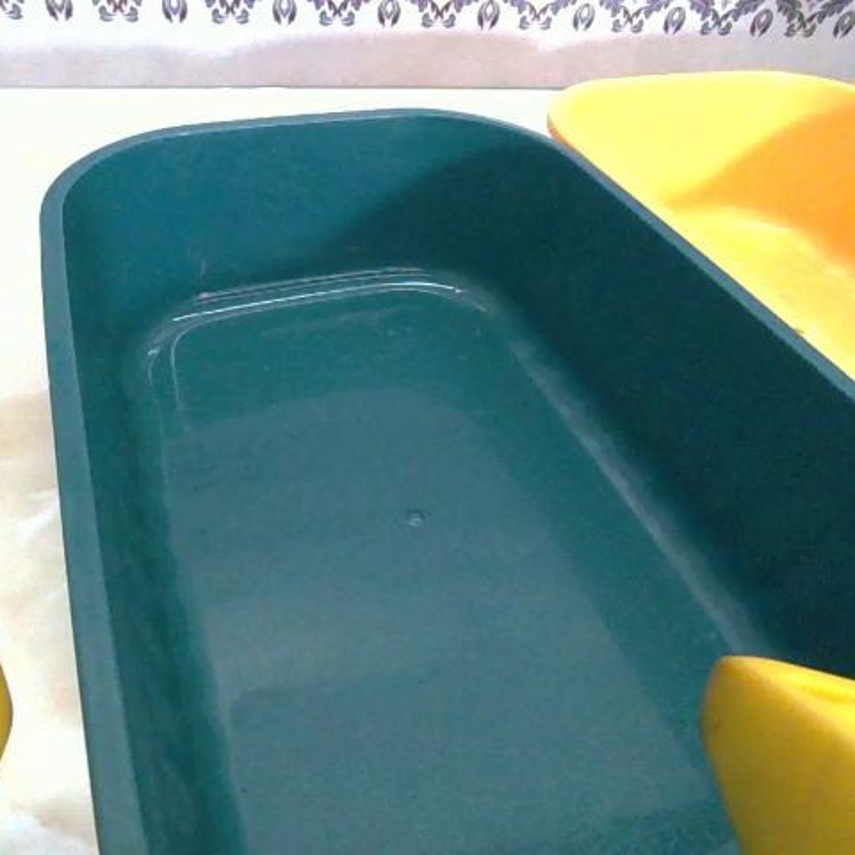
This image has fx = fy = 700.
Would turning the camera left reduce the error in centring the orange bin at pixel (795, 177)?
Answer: no
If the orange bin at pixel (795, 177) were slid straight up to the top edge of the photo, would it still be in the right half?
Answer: yes
